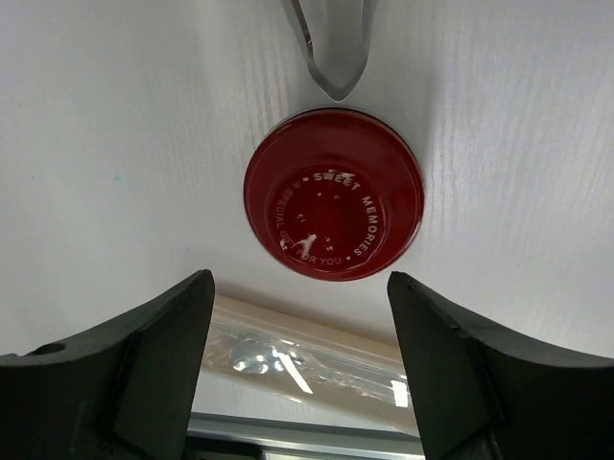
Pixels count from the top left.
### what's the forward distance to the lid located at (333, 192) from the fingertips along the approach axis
About 3.1 centimetres.

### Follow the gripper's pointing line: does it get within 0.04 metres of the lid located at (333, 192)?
Yes.

